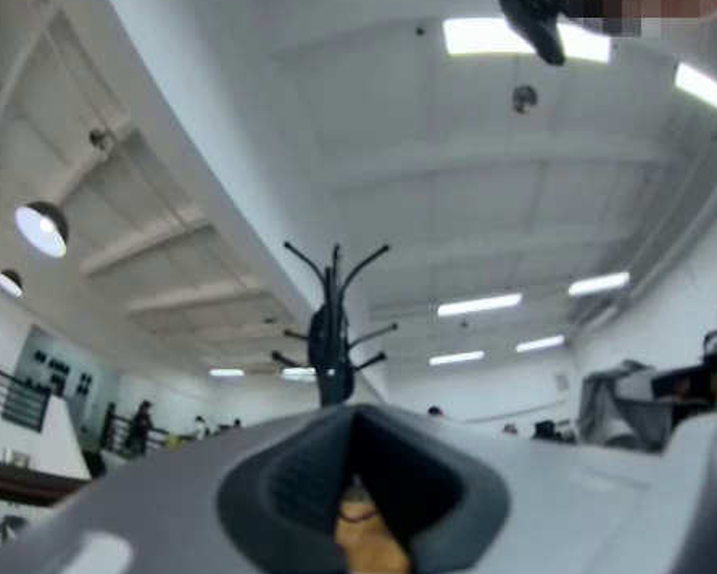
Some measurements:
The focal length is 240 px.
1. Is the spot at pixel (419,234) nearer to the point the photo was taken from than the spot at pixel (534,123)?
no
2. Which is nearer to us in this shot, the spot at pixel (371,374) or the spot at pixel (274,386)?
the spot at pixel (371,374)
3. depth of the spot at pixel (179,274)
approximately 3.84 meters
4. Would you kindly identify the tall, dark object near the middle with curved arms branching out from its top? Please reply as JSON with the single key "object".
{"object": "coat rack"}
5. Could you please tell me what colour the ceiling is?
White or pale grey
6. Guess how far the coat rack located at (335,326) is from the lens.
approximately 0.59 meters
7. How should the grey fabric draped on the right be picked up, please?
Pinch a loose fold of the fabric gently and lift it slowly so that it doesn't snag on anything nearby.
